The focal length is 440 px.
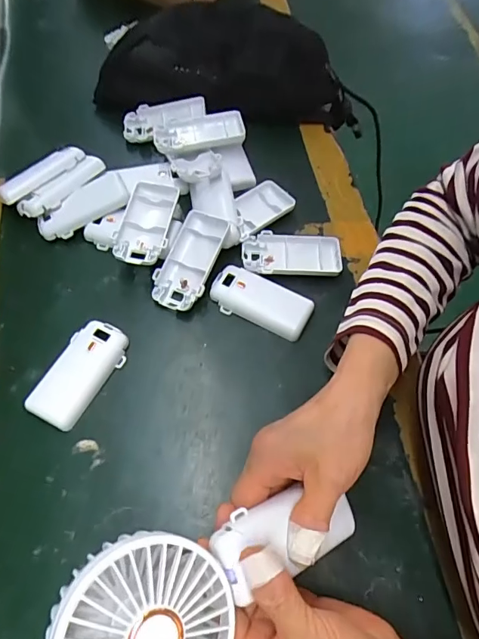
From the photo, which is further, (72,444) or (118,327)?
(118,327)

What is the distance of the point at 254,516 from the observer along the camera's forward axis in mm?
255

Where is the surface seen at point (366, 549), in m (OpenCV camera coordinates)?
(0.094, 0.171, 0.322)

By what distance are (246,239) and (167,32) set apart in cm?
28.8

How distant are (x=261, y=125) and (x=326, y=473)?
1.486ft

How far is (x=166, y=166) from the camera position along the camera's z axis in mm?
484

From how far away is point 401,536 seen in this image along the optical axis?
0.324m

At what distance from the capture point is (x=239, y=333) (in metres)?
0.408

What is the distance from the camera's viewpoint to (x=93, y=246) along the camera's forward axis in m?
0.450

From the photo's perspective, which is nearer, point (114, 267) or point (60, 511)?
point (60, 511)

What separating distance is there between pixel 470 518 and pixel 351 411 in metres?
0.083

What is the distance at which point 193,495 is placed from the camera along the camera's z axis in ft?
1.100

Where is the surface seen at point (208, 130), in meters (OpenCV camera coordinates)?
(-0.035, -0.213, 0.510)

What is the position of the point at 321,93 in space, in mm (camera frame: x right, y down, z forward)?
(101, -277, 552)

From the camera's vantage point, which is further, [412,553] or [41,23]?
[41,23]

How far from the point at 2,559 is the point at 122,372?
0.159m

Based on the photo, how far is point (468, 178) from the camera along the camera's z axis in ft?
1.102

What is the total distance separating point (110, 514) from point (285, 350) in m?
0.195

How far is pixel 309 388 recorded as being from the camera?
37.8 cm

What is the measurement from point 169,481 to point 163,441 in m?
0.032

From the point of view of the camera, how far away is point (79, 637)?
0.189m

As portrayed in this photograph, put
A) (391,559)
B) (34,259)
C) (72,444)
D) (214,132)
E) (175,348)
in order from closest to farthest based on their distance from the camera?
(391,559), (72,444), (175,348), (34,259), (214,132)

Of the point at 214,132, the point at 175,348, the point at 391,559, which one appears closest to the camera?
the point at 391,559
